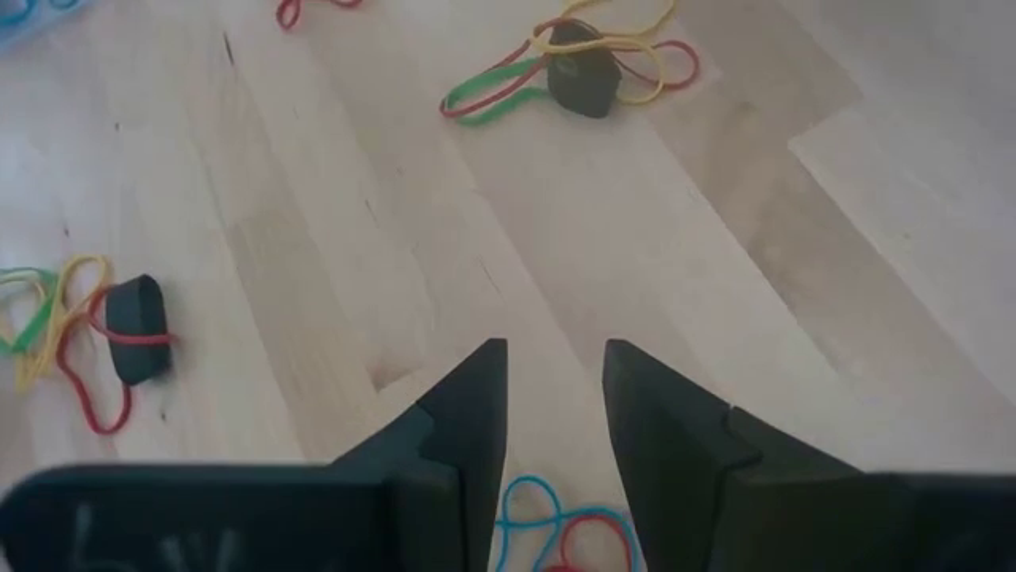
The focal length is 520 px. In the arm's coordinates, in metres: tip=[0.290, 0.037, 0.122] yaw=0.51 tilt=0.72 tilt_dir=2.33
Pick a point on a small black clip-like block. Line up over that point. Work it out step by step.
Small black clip-like block: pixel (135, 309)
Spot straight below the gripper: (591, 419)
Error right in the image ≈ -0.237 m
Error up in the image ≈ 0.058 m
Image right, in the arm's axes = (cos(yaw), sin(yaw)) = (cos(0.51), sin(0.51)) = (0.873, 0.488)
Image up, in the arm's axes = (-sin(yaw), cos(yaw)) = (-0.488, 0.873)
Move = error right × image right + error up × image up = -0.237 × (0.873, 0.488) + 0.058 × (-0.488, 0.873) = (-0.235, -0.065) m
Target = tip + move = (0.290, 0.037) + (-0.235, -0.065) = (0.055, -0.028) m
Distance to move = √((-0.235)² + (-0.065)²) = 0.244 m
Already lined up (within 0.02 m)? 0.244 ≥ 0.02, so no
